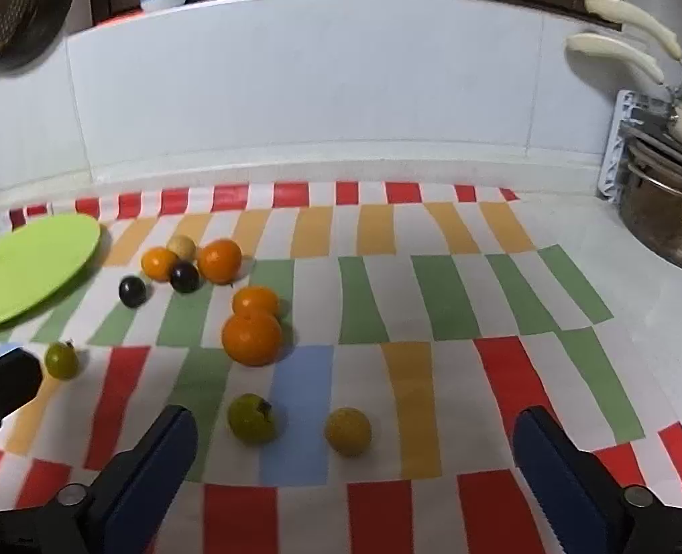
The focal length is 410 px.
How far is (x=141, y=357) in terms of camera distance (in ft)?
0.913

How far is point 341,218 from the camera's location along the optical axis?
1.459 feet

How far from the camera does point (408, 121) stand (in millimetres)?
469

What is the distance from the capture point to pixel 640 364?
9.96 inches

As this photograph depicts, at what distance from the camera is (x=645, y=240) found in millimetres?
401

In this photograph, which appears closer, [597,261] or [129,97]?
[597,261]

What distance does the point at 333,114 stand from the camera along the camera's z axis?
0.460 metres

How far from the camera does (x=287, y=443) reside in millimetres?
223

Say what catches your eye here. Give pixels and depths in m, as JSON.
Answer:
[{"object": "lime green plate", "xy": [20, 271], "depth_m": 0.375}, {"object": "yellow fruit", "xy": [349, 430], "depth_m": 0.210}, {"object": "striped cloth", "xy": [402, 531], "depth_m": 0.177}, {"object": "steel pot", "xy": [676, 224], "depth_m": 0.354}, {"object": "white worktop", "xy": [676, 337], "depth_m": 0.276}]

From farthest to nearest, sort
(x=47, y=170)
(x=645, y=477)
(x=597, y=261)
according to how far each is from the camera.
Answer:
(x=47, y=170), (x=597, y=261), (x=645, y=477)

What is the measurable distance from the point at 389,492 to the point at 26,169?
0.606m

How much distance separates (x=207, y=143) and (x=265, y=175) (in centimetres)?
8.4

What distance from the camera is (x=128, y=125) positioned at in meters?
0.443

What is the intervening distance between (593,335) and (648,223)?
22.6 centimetres

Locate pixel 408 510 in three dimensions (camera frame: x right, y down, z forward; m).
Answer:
(0.034, 0.119, 0.187)

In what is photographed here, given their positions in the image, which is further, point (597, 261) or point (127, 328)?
point (597, 261)

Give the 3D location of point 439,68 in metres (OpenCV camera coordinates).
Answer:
(0.113, -0.245, 0.430)

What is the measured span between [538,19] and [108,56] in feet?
1.694
